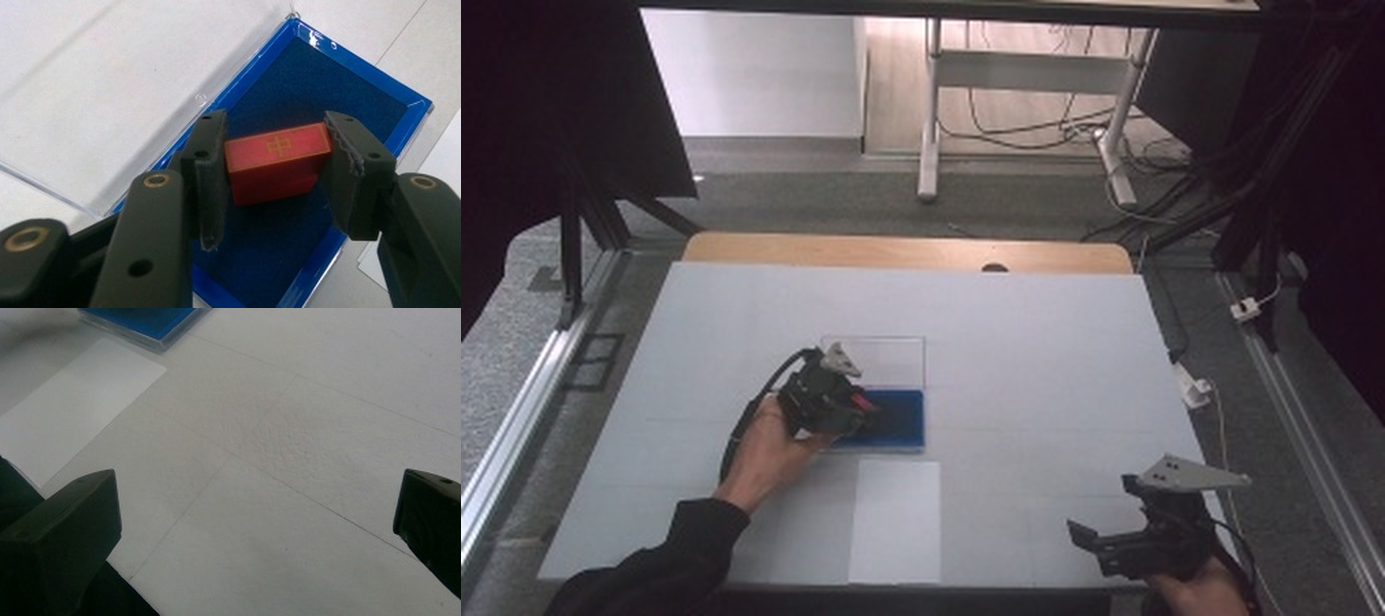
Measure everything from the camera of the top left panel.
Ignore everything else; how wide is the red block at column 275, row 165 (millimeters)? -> 35 mm
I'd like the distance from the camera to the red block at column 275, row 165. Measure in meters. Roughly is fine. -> 0.10 m
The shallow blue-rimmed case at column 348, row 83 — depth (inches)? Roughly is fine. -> 6 in
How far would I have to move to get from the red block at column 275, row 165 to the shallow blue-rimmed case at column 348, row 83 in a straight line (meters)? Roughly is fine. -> 0.07 m
